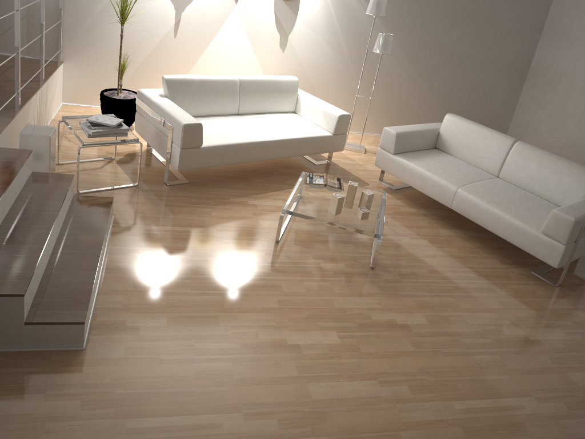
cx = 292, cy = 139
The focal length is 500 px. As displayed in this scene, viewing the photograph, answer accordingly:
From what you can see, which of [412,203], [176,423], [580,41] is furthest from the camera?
[580,41]

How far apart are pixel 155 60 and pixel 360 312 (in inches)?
140

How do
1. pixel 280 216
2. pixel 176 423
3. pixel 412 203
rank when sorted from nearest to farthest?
1. pixel 176 423
2. pixel 280 216
3. pixel 412 203

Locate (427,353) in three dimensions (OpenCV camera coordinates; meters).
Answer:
(0.73, 1.16, 2.70)

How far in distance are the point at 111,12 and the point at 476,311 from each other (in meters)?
4.28

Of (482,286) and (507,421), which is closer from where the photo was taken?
(507,421)

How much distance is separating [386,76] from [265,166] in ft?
7.01

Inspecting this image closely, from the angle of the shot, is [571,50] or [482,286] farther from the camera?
[571,50]

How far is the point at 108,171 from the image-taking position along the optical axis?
159 inches

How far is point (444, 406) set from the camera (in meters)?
2.38

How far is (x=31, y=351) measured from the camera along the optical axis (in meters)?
2.25

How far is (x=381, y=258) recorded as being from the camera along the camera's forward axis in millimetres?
3538

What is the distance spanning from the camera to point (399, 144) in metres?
4.51

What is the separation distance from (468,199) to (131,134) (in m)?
2.66

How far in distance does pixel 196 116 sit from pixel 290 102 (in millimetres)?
1051

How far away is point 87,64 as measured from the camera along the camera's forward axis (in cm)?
521

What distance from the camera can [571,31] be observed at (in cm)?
578

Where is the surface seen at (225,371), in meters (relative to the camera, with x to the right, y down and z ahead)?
(-0.31, 1.09, 2.35)

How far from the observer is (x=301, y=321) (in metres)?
2.76

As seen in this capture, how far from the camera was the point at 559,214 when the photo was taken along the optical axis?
3405 millimetres

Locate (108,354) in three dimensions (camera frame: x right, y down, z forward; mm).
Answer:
(-853, 993, 2316)

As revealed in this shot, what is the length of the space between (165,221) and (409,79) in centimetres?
369

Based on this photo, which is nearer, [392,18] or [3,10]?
[3,10]
